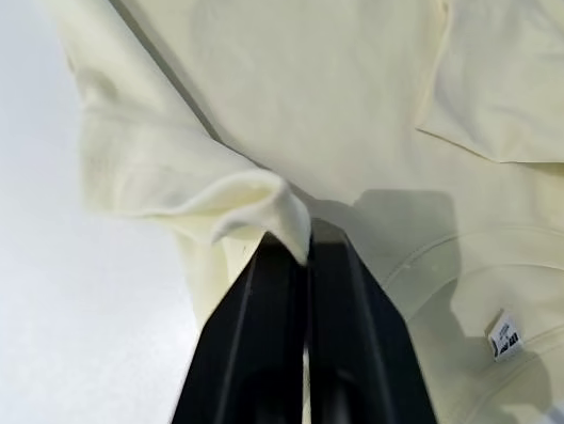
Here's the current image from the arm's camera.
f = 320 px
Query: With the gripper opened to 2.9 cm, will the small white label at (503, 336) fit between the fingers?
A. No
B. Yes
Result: B
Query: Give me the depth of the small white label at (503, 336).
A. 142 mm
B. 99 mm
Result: A
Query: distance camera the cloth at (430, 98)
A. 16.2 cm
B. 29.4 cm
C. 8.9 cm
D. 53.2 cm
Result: A
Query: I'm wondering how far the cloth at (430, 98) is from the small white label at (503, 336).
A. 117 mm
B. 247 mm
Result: A
